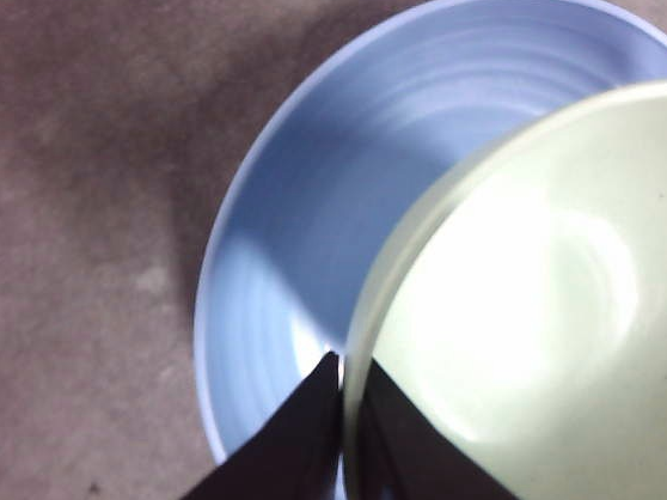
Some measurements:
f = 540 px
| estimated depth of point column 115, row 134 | 161 mm |
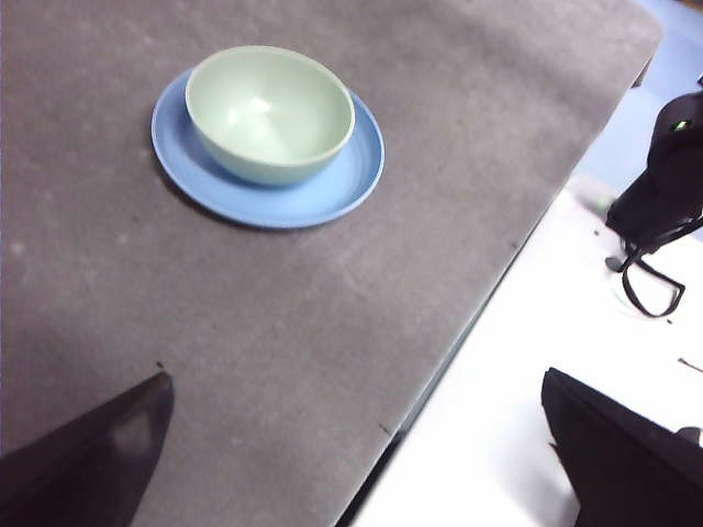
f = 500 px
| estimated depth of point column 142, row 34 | 505 mm |
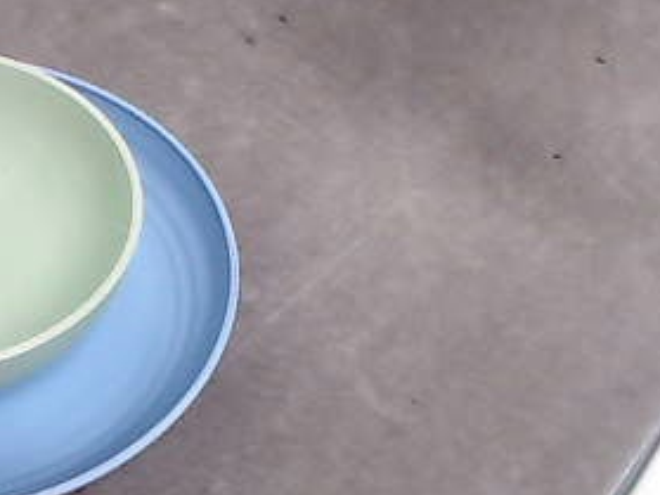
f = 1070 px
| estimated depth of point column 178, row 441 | 383 mm |
